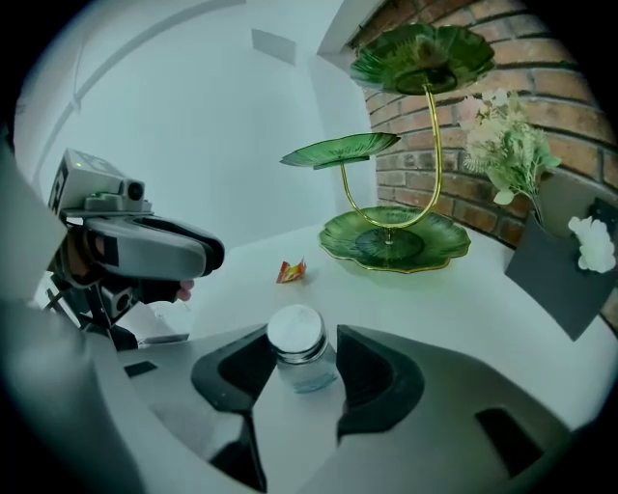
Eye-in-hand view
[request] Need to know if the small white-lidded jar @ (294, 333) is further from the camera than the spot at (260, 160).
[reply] no
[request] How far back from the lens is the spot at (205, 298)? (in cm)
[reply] 23.6 centimetres
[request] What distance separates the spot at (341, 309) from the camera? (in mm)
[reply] 169 millimetres
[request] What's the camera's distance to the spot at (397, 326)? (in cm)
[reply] 13.1 centimetres
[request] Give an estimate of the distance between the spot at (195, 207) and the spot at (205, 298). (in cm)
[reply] 56.9 centimetres
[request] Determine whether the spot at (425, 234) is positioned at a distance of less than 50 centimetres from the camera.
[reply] yes
